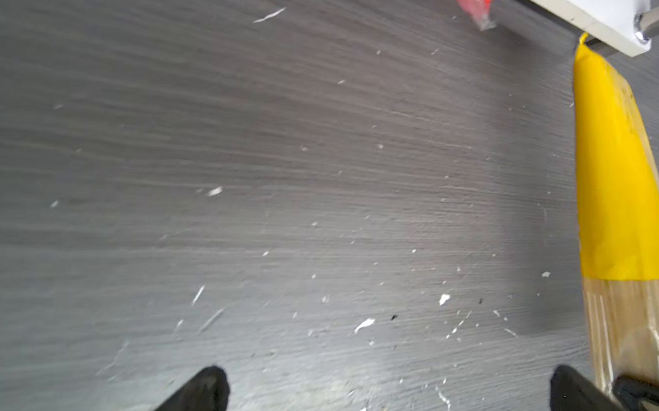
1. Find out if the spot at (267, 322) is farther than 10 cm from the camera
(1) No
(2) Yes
(2) Yes
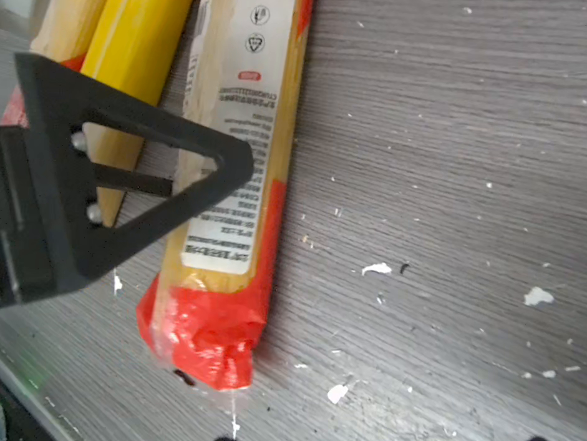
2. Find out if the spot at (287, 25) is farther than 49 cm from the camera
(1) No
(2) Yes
(1) No
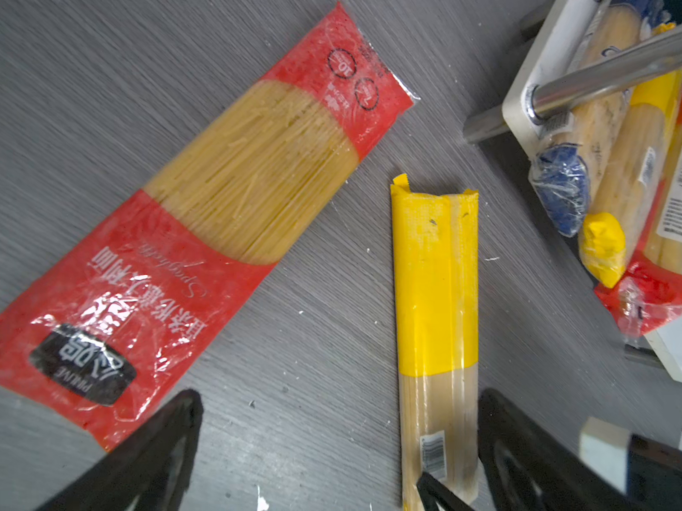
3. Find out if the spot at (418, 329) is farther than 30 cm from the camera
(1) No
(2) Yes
(1) No
